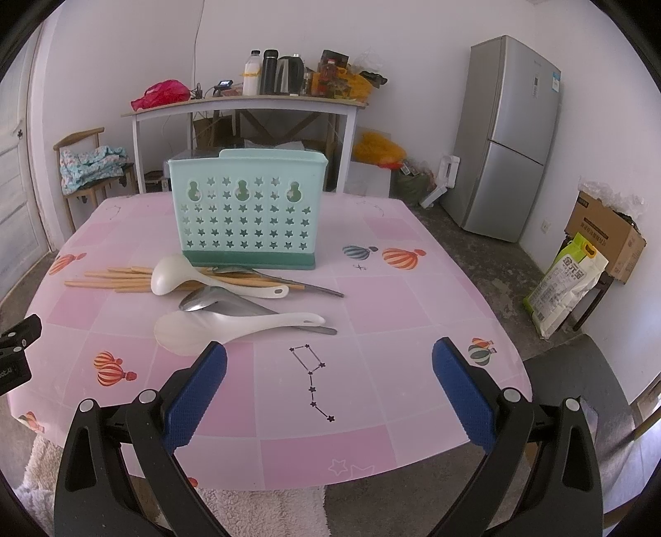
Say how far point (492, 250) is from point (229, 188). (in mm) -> Roughly 1888mm.
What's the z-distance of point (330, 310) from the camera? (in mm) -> Roughly 278mm.
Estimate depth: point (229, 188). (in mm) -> Roughly 259mm.
